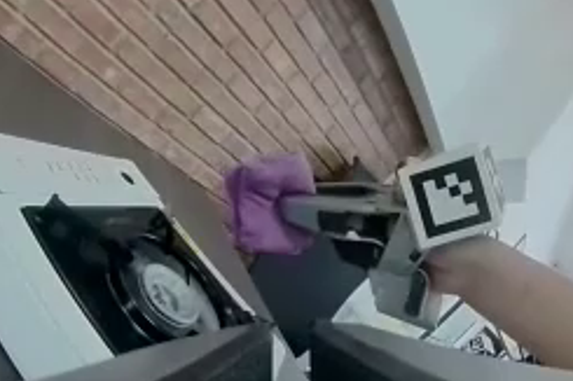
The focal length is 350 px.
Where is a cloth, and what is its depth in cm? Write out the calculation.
Position in the image: (272, 202)
Endpoints: (268, 155), (268, 253)
Apparent size = 253 - 155 = 98 px
Actual size: about 9.7 cm
Distance = focal length * actual size / apparent size = 350 * 9.7 / 98 = 34.6 cm
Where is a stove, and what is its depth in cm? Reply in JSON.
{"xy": [1, 220], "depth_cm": 20.1}
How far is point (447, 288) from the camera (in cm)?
28.0
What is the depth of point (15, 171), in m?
0.243
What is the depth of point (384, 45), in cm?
102.8
